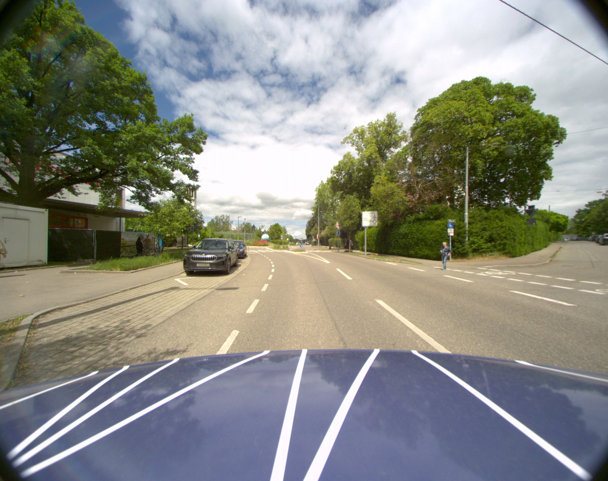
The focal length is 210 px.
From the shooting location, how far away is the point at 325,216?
67993 millimetres

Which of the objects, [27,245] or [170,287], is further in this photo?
[27,245]

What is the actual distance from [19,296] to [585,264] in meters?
26.5

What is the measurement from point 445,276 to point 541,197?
15.6 meters

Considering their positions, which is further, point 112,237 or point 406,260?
point 406,260

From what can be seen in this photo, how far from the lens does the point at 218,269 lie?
9.05m

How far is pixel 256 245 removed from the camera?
157 ft

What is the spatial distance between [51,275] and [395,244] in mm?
24496

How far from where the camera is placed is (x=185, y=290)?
718 cm

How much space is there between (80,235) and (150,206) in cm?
388

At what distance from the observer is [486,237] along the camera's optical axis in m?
15.5

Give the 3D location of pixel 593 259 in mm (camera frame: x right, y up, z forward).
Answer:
(20822, -1175, 15399)

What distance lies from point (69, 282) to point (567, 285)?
18.6 m

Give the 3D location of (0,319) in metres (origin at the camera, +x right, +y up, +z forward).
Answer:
(-6.07, -1.53, 4.26)

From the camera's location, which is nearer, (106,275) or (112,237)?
(106,275)

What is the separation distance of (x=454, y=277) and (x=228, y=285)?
10210 mm

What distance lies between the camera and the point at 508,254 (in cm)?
1615

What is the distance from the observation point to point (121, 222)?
99.1ft

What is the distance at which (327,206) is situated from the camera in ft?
221

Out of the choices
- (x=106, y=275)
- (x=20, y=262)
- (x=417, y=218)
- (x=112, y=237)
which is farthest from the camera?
(x=417, y=218)

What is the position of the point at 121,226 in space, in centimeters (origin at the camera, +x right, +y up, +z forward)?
(-2607, 236, 3024)

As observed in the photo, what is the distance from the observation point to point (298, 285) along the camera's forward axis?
7970mm

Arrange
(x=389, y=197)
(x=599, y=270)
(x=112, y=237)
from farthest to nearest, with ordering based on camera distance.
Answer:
(x=389, y=197), (x=112, y=237), (x=599, y=270)
